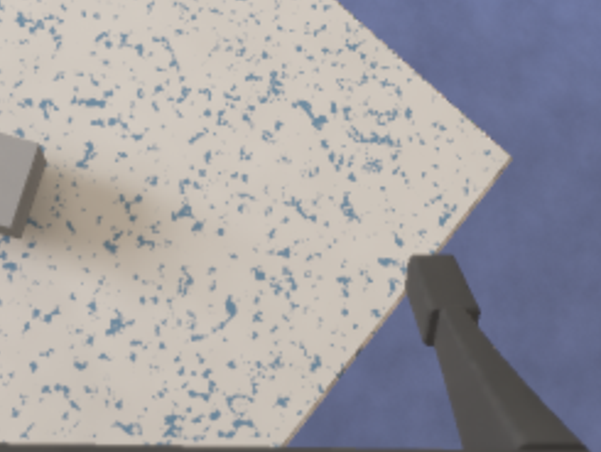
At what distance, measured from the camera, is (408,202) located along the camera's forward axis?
244 millimetres

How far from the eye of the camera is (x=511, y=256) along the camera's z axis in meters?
0.93

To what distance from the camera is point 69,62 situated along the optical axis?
22.4 cm

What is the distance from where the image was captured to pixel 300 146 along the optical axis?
238 mm

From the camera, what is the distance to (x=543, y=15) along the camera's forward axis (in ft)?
3.34

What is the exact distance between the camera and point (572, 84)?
39.64 inches

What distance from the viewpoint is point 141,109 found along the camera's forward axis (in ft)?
0.74

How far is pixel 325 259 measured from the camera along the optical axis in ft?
0.76

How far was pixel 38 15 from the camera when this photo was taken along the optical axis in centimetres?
22.4
